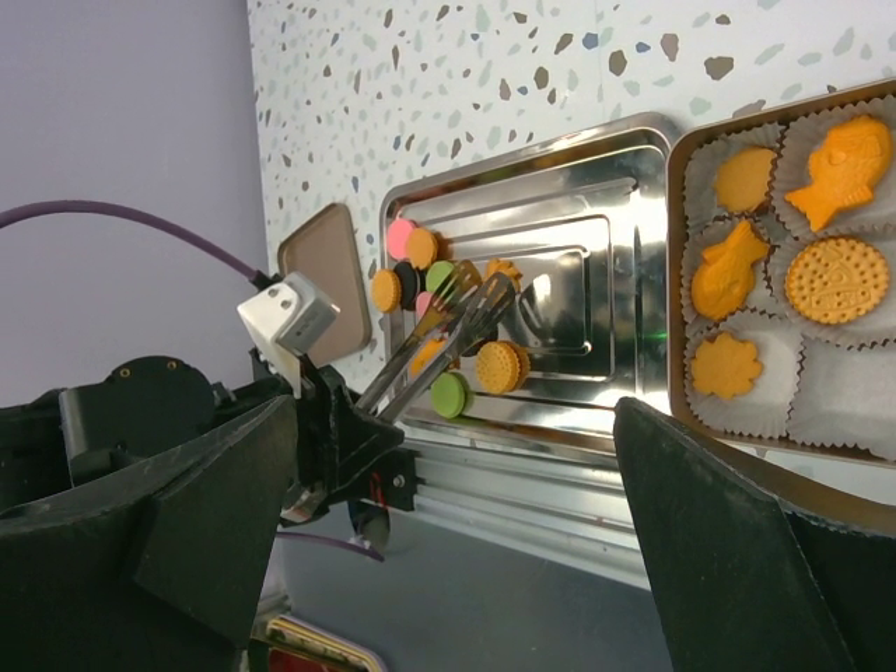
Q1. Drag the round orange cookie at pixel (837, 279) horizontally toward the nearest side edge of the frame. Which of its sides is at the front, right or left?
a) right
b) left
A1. a)

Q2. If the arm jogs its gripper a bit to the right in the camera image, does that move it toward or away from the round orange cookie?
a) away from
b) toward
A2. b)

